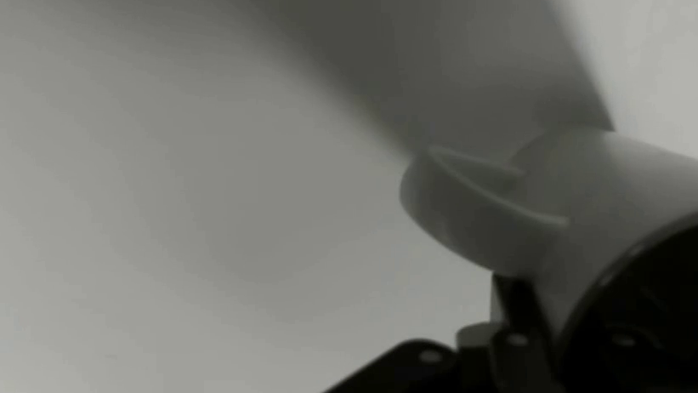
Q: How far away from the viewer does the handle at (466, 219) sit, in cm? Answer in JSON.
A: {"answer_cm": 15.8}
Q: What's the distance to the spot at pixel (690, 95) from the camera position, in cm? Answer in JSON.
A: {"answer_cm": 23.6}
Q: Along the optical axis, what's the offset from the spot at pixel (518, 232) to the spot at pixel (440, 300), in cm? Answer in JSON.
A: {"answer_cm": 15.8}
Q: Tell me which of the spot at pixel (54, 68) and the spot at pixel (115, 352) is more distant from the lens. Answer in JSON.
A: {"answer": "spot at pixel (115, 352)"}
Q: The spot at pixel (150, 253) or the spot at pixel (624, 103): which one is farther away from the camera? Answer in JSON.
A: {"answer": "spot at pixel (150, 253)"}
